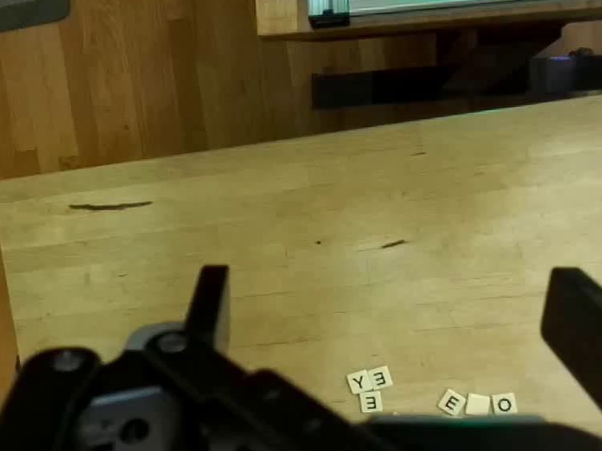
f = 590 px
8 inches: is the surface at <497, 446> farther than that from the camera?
Nope.
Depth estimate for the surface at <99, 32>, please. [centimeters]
148 centimeters.
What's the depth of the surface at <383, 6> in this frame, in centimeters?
50 centimeters.
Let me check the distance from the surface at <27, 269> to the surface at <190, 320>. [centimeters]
51 centimeters.
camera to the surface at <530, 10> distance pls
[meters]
0.50 meters.
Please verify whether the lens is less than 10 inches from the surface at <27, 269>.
Nope.
